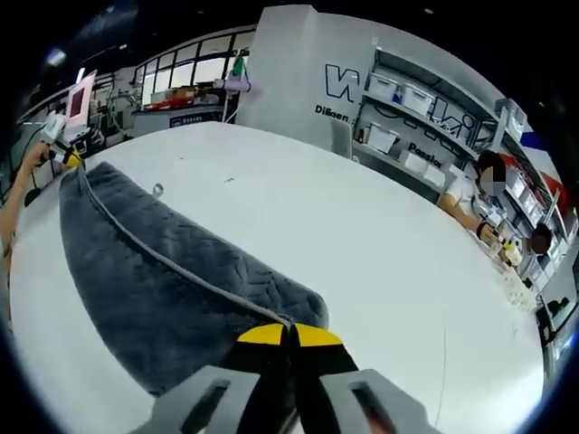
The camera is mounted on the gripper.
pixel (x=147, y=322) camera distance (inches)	5.3
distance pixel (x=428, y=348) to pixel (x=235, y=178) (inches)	18.8
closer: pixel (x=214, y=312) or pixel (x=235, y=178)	pixel (x=214, y=312)
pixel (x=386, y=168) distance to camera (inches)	78.6
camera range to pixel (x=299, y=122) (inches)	88.4
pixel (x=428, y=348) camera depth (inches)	6.9
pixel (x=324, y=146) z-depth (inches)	90.9
